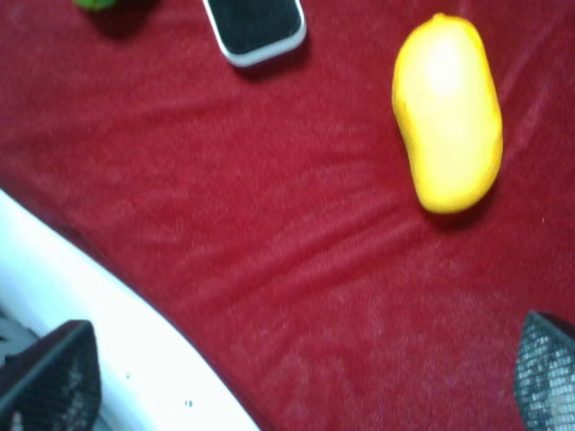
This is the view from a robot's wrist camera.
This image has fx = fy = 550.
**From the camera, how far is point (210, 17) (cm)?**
35.7

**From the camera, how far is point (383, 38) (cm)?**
37.5

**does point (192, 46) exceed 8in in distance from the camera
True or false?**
True

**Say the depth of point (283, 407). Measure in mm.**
396

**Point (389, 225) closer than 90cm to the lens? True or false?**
True

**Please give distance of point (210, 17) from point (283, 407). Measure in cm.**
27.3

